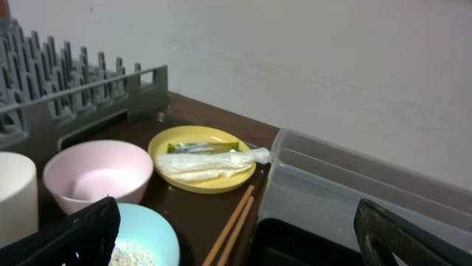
How far forward of the tool tip is the wrapper at x=193, y=148, along the tool axis, in centimetres?

30.4 cm.

fingertips—the napkin at x=210, y=162 distance, in centimetres?

29.9 cm.

How far to go forward till I'm level with the plate at x=200, y=185, in centimetres?

23.7 cm.

Gripper needs to go left or right to reach the plate at x=200, y=185?

Left.

Which direction, left or right, aligns the end effector with the wrapper at x=193, y=148?

Left.

